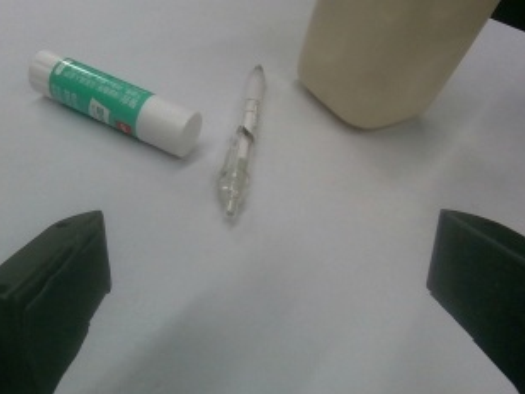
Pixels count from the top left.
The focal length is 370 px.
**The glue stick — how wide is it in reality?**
A grasp on the glue stick requires a jaw opening of about 2.3 centimetres.

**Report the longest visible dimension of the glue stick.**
Taking its longest dimension, the glue stick measures about 9.9 centimetres.

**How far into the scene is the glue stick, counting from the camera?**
As far as I can tell, the glue stick is 18.8 centimetres from the camera.

